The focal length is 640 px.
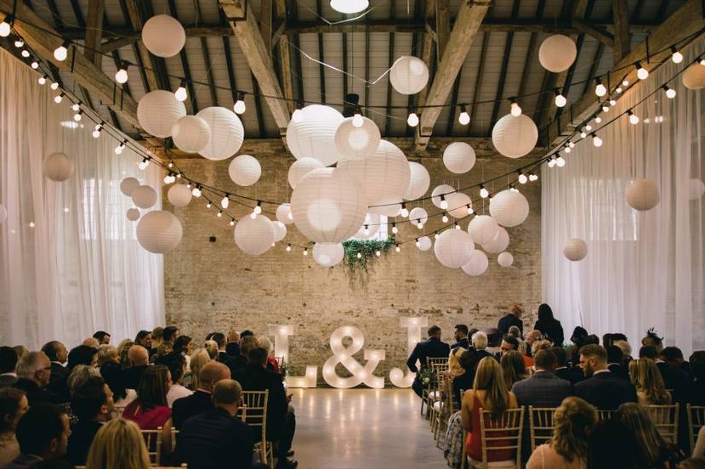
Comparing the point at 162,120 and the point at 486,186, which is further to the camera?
the point at 486,186

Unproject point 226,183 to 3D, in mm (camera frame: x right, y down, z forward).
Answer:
(-2537, -1037, 12811)

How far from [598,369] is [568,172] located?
6.80 metres

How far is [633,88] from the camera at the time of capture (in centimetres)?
895

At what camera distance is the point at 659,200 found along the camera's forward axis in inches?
295

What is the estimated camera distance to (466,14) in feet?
21.6

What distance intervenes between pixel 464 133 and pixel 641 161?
467cm

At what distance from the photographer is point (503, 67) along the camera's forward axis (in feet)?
36.1

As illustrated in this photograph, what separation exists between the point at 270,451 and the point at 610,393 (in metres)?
3.05

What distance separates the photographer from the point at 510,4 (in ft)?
32.0

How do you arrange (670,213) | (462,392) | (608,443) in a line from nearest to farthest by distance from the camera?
(608,443)
(462,392)
(670,213)

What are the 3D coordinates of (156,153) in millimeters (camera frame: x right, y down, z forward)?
(-3998, -1653, 12926)

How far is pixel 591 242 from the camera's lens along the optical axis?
9.99 metres

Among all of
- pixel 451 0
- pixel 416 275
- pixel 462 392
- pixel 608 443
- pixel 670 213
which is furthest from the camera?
pixel 416 275

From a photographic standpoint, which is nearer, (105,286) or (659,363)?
(659,363)

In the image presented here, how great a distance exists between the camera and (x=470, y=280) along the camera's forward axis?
12.5 m

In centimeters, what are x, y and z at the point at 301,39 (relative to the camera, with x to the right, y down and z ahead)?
(-84, -323, 1052)

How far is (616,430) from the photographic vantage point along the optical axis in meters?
2.45

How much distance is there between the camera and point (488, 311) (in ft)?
41.0

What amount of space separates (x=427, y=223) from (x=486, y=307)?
2.02 metres

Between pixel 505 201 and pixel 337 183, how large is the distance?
3.36 metres

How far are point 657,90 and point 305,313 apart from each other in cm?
749

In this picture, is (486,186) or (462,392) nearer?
(462,392)
